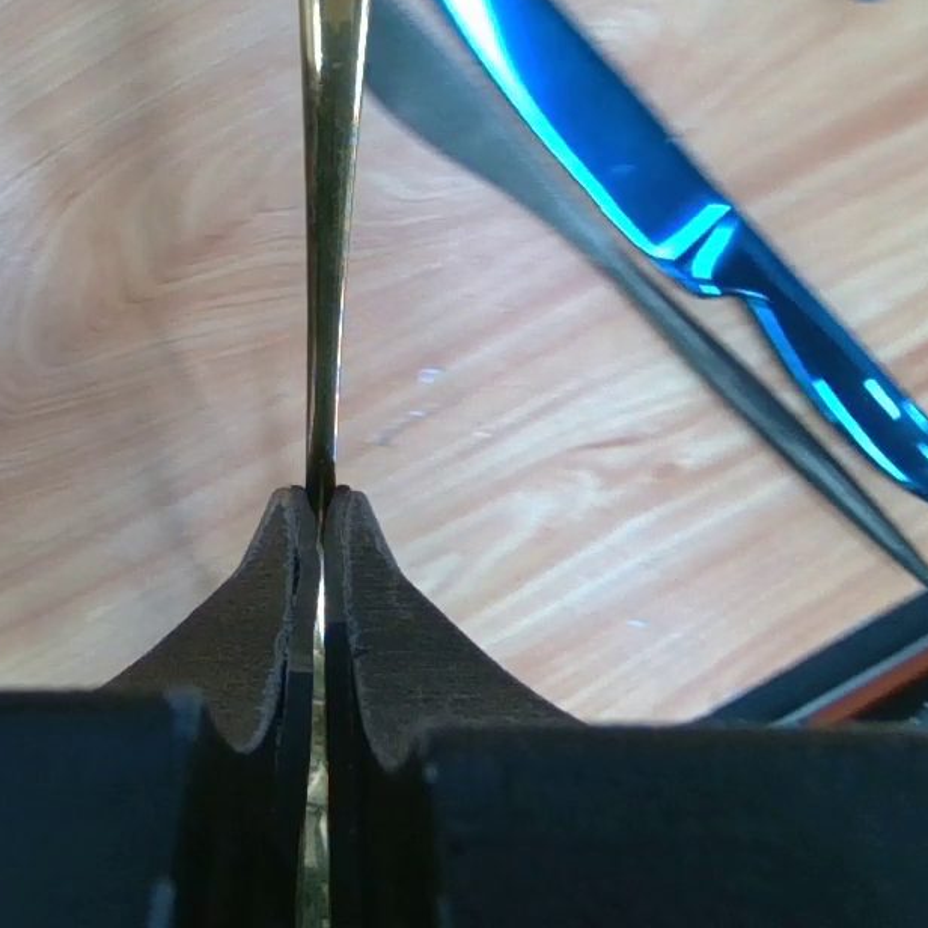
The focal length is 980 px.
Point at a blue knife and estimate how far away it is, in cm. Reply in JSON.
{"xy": [577, 104], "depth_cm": 18.9}
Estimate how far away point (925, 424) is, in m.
0.233
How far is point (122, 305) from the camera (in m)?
0.187
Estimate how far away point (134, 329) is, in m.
0.189
